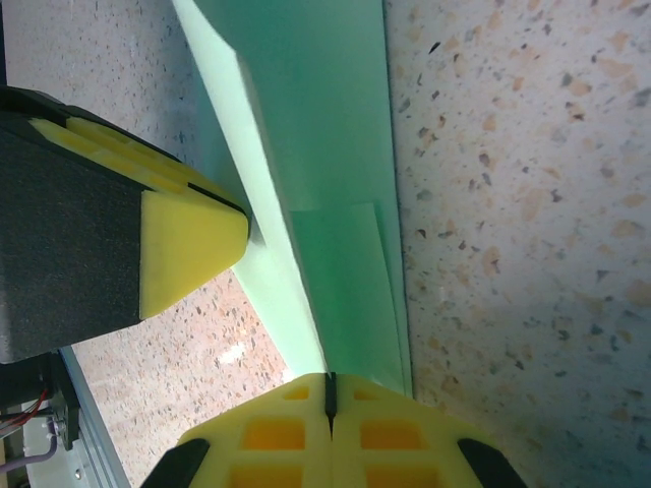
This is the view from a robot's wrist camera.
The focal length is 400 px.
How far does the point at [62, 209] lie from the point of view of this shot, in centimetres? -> 9.0 cm
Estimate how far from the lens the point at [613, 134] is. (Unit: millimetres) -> 62 mm
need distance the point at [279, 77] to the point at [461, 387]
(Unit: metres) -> 0.083 m
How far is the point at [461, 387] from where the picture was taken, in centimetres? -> 8.5 cm
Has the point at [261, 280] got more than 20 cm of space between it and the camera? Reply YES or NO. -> NO
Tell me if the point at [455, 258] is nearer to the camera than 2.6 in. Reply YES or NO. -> NO
